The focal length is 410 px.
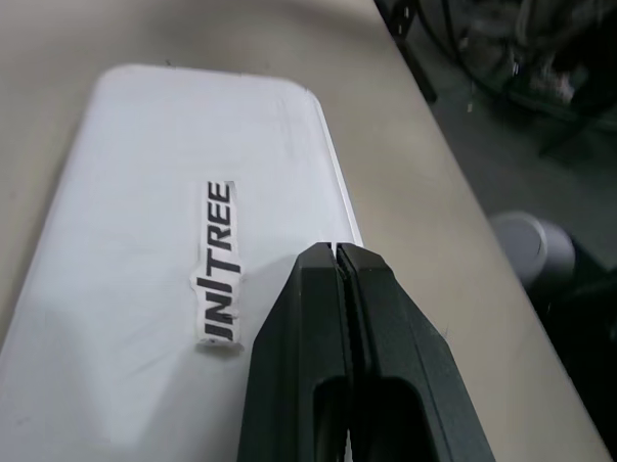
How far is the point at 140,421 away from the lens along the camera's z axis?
79 millimetres

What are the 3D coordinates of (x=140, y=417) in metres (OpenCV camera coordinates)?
(-0.033, 0.037, 0.079)

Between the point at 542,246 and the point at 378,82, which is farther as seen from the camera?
the point at 542,246

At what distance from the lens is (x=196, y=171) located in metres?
0.124

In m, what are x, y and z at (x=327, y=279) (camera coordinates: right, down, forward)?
(0.004, 0.009, 0.076)

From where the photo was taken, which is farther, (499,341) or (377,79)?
(377,79)

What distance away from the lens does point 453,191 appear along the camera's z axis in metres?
0.184

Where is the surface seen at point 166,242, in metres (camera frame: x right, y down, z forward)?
(-0.037, 0.003, 0.106)

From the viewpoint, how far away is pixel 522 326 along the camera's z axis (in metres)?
0.145

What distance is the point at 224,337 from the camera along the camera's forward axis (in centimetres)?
9.0

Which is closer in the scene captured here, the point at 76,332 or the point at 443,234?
the point at 76,332

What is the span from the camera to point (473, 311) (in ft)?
0.473

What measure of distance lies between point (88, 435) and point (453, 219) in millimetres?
148

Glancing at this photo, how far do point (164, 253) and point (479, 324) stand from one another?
107 millimetres

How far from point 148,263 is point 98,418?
37 millimetres

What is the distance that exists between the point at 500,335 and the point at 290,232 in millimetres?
83

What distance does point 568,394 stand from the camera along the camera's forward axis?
13.1 centimetres

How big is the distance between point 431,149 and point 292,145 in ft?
0.269

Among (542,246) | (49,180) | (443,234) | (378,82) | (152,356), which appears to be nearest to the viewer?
(152,356)

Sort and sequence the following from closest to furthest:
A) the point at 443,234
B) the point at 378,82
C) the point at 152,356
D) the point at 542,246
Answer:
the point at 152,356, the point at 443,234, the point at 378,82, the point at 542,246

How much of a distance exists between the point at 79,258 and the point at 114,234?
1.0 cm

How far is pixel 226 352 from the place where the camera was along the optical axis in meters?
0.089

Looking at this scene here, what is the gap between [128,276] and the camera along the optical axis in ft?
0.325
